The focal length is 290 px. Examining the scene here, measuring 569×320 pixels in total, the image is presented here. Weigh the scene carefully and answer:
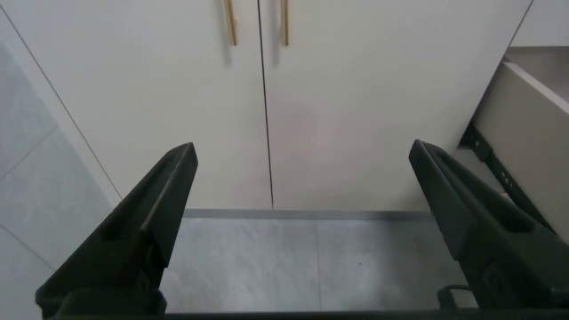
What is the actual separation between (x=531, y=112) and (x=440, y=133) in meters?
0.163

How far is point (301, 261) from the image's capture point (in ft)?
2.624

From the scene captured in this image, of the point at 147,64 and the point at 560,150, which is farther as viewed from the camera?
the point at 147,64

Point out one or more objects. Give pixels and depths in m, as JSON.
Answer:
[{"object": "cabinet doors", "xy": [267, 89], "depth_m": 0.536}]

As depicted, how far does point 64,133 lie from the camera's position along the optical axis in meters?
0.611

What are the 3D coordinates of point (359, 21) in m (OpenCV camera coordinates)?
(0.119, -0.224, 0.450)

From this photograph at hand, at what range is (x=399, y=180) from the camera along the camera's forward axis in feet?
2.289

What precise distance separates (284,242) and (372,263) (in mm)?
252

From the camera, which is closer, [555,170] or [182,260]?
[555,170]

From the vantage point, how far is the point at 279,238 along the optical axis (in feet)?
2.818

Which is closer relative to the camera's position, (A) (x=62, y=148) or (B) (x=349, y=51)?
(B) (x=349, y=51)

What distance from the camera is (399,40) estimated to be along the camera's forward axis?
468 millimetres

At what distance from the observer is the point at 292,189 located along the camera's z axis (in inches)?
28.81

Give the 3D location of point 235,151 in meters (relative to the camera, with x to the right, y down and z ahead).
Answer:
(-0.108, -0.028, 0.645)

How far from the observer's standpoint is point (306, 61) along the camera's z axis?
19.60 inches

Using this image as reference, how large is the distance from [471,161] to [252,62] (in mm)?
503

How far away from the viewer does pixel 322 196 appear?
29.37 inches

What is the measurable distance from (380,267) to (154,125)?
2.185 ft
